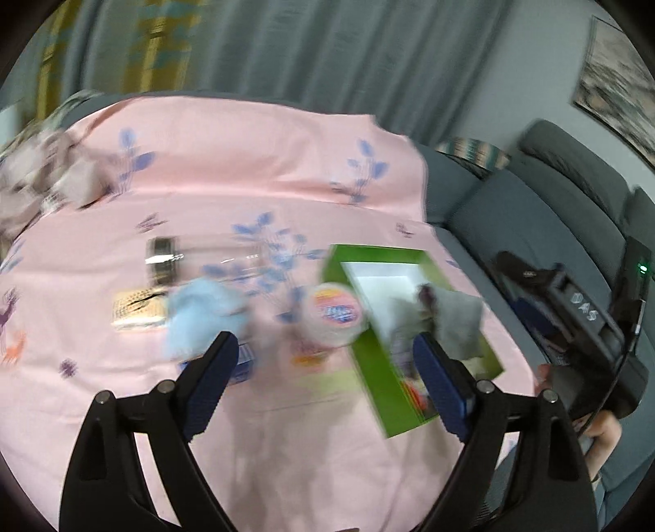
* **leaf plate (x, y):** No leaf plate in this image.
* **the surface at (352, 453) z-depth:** 22.4 centimeters.
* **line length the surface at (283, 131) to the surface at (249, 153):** 9.7 centimeters.
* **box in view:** Yes.
